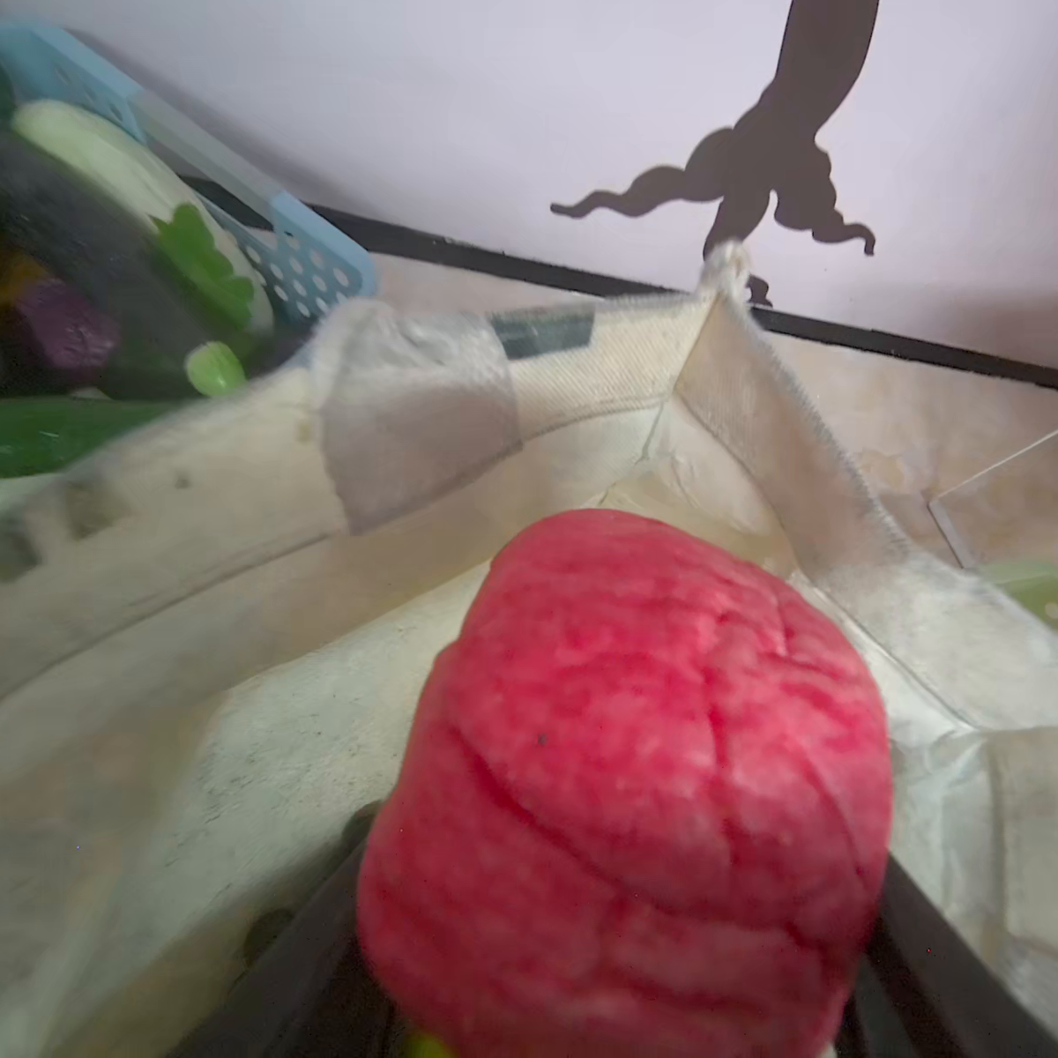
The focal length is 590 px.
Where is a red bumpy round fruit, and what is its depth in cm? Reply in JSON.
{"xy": [626, 770], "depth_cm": 6.3}
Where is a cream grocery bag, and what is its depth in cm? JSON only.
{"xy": [167, 642], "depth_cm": 10.9}
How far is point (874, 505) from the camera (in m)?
0.11
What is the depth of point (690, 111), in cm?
36.8
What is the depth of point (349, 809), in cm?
23.8
